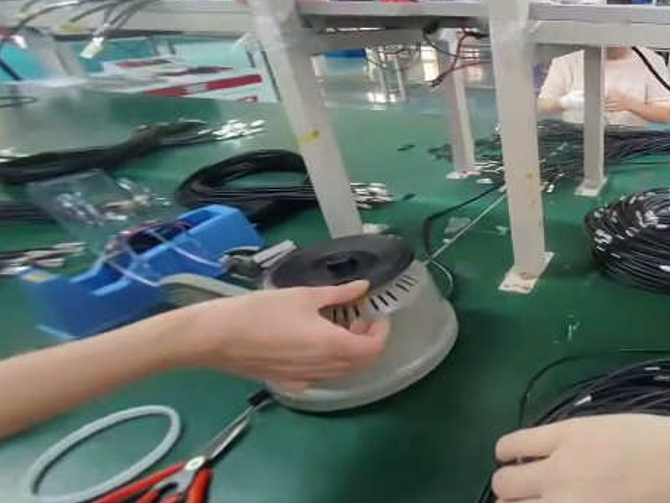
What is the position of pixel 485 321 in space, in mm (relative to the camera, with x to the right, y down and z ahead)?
(147, 114, 565)

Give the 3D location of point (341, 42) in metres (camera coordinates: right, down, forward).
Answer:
(-0.021, -0.346, 0.636)

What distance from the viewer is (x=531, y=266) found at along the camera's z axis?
588mm

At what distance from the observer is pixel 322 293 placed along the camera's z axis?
1.420 feet

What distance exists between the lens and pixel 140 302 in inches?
30.31

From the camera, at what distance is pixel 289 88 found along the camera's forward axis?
0.63m

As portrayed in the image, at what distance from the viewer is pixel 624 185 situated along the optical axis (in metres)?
0.74

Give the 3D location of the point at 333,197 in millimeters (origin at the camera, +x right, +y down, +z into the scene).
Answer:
(-13, -91, 734)

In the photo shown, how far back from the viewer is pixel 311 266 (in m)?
0.52

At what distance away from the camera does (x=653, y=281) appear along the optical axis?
19.26 inches

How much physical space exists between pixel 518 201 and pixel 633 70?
1082 mm

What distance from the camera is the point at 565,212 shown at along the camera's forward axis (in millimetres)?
715

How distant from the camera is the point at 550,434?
0.877ft
